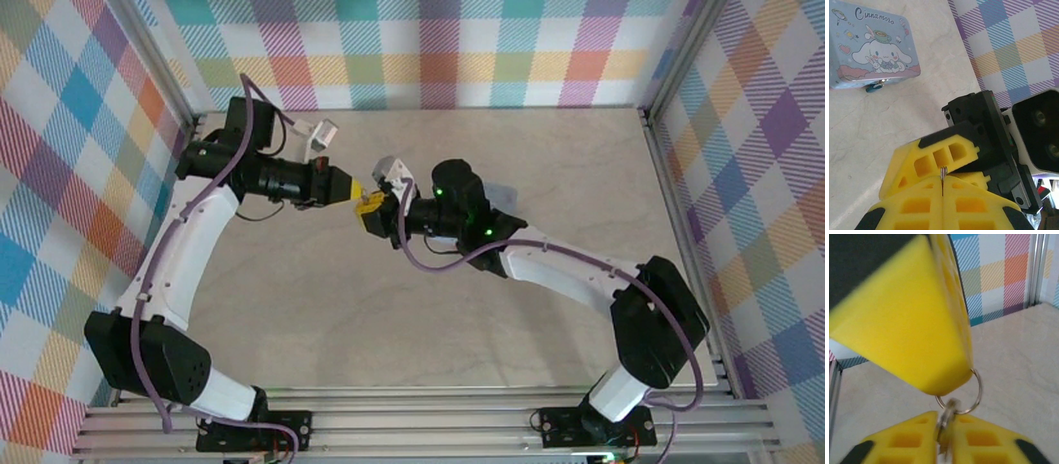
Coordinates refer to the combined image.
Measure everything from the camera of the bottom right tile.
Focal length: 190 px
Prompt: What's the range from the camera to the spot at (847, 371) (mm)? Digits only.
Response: 554

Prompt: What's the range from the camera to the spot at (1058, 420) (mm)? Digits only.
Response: 337

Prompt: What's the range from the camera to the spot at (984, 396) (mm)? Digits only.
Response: 402

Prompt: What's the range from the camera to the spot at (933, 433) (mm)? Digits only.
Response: 68

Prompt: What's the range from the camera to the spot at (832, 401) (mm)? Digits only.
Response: 466

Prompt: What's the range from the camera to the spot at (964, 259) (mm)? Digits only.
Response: 565

